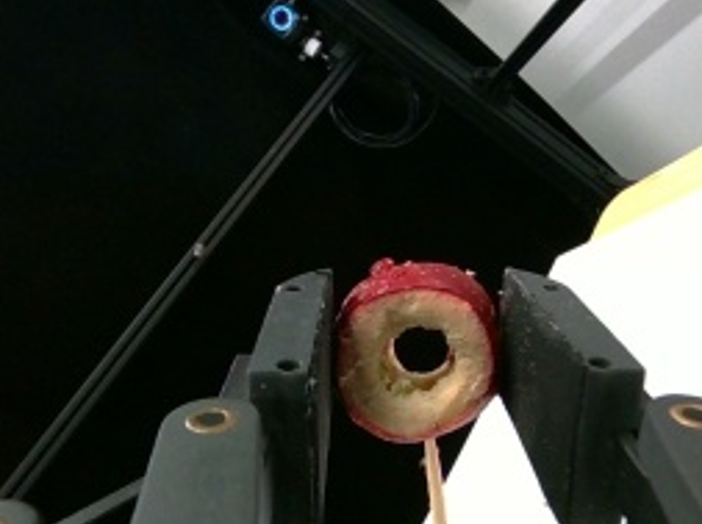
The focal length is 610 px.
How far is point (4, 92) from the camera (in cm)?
119.6
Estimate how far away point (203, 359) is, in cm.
123.6
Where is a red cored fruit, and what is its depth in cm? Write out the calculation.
Position in the image: (420, 300)
Edge pixels: (416, 264), (416, 442)
Apparent size = 442 - 264 = 178 px
Physical size: about 3.2 cm
Distance from the camera = focal length * physical size / apparent size = 610 * 3.2 / 178 = 11.0 cm
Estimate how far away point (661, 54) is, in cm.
147.3
